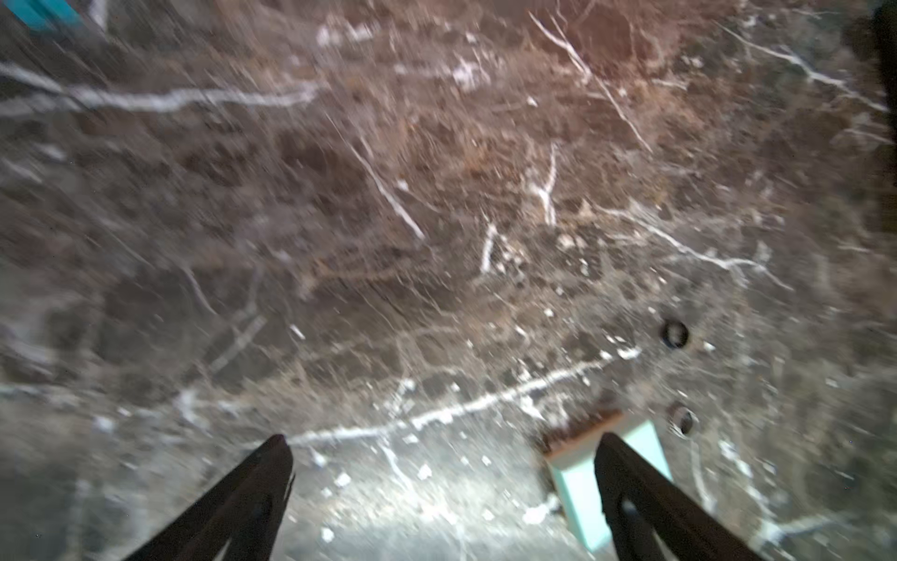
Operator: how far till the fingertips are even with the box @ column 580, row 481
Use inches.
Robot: Still 3.0 in.
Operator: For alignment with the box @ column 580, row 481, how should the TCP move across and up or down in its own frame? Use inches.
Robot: It's 4.0 in to the right and 5.5 in down.
